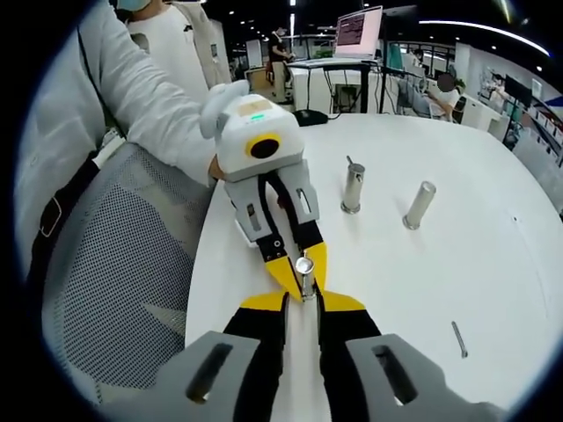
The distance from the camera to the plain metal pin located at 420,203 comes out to 18 cm.
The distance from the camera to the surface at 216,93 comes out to 12 cm.
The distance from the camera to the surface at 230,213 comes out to 26 cm.
